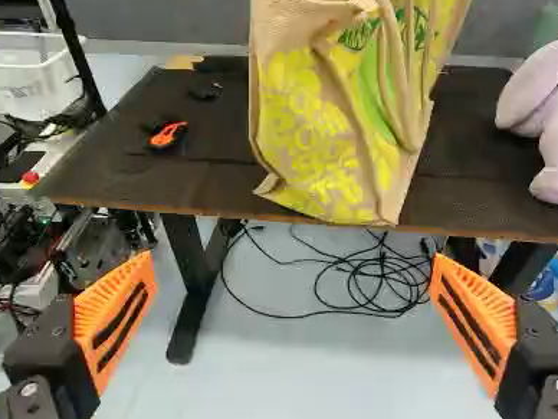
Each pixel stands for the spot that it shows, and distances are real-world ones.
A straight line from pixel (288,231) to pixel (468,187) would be 0.841m long.
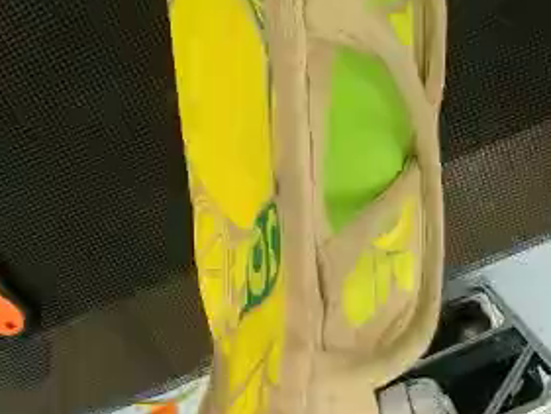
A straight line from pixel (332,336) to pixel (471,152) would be 0.304m long.
